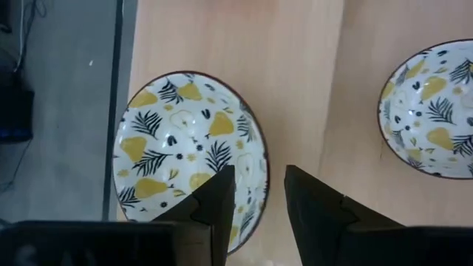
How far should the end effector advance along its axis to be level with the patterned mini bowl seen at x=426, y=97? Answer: ~154 mm
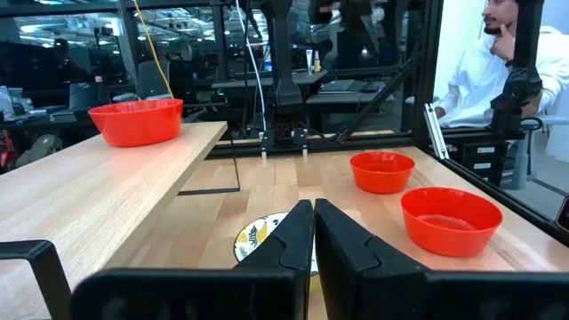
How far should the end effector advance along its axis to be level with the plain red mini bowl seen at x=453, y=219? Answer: ~276 mm
